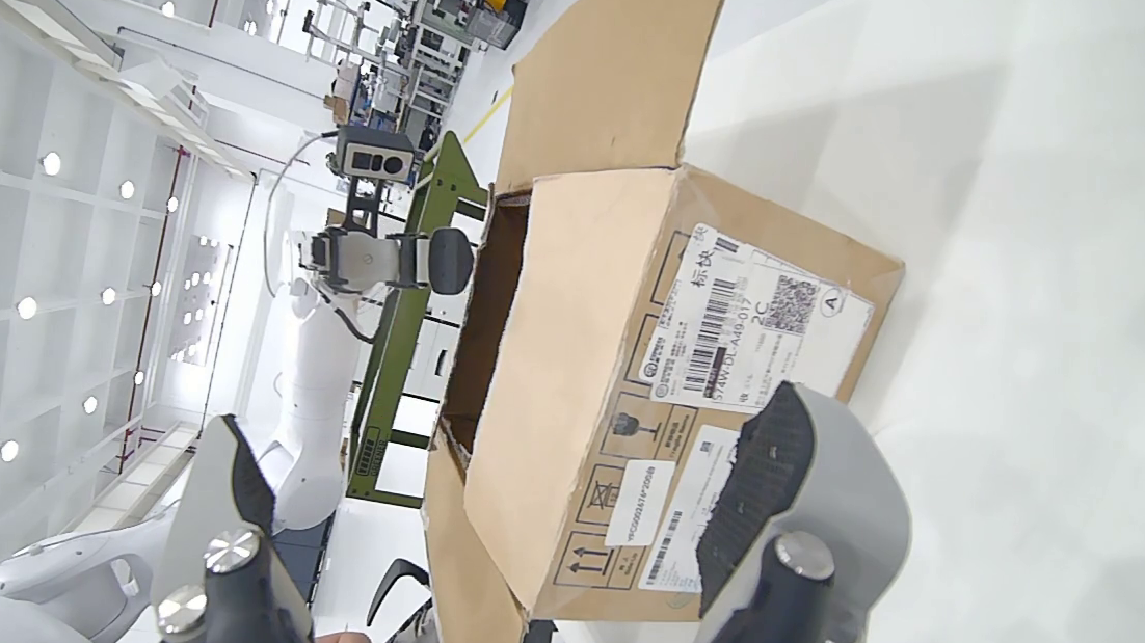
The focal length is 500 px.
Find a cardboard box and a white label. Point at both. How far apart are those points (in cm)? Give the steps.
Cardboard box: pixel (643, 299), depth ~ 22.2 cm
White label: pixel (750, 322), depth ~ 24.1 cm
Gap in the image plane ~ 6.0 cm
Depth gap = 24.1 - 22.2 = 1.9 cm
Total distance = sqrt(gap in the image plane**2 + depth gap**2) = sqrt(6.0**2 + 1.9**2) = 6.3 cm
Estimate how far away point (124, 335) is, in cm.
617.9
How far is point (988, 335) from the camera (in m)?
0.217
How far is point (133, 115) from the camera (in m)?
5.489
